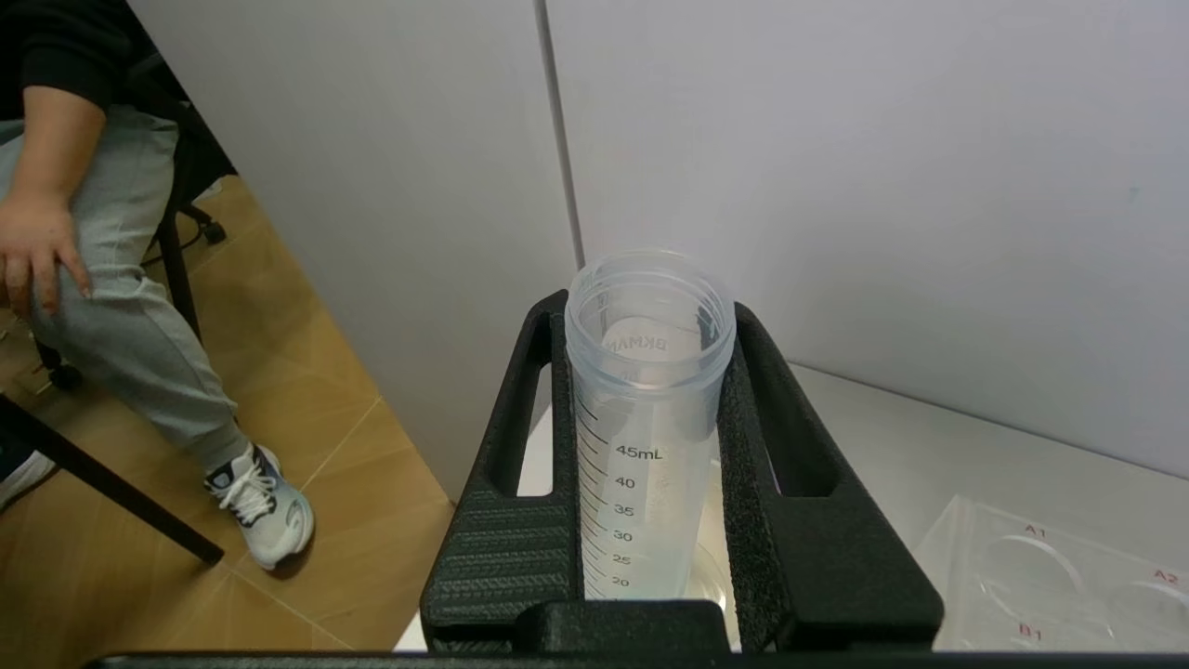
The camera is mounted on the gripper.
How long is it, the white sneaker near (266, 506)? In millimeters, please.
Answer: 227 millimeters
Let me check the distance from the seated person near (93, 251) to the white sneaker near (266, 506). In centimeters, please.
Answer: 55.1 centimeters
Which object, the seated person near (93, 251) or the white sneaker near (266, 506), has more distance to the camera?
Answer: The white sneaker
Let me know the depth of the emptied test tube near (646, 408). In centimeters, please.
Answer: 10.9 centimeters
